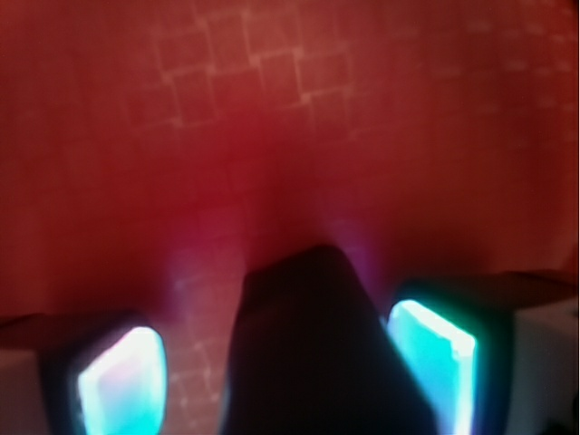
Depth estimate for the spot at (517, 150), please. No need to be exact.

69 millimeters.

Depth estimate for the spot at (174, 207), please. No need to be exact.

68 millimeters.

Depth estimate for the spot at (16, 137), please. No need to be exact.

61 millimeters.

Depth estimate for the spot at (496, 178), please. No need to be exact.

71 millimeters.

Depth estimate for the spot at (128, 215), please. No need to be exact.

68 millimeters.

Depth estimate for the spot at (333, 79), please. No need to be exact.

63 millimeters.

Does the spot at (456, 107) sit beyond the 100 millimeters mark from the camera? Reply YES or NO.

NO.

